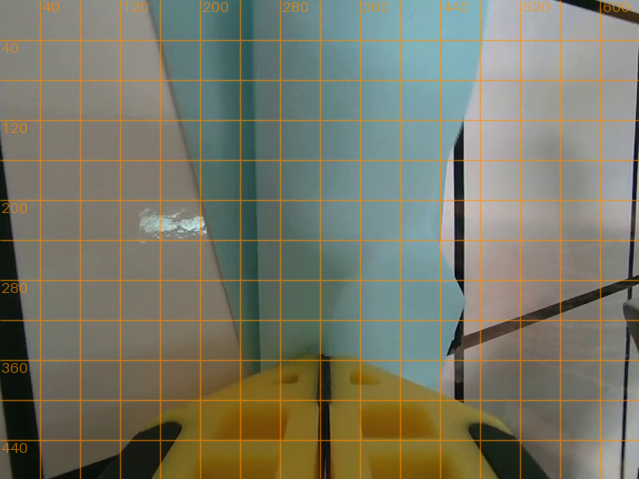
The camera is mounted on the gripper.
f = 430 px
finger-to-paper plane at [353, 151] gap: 1.9 inches
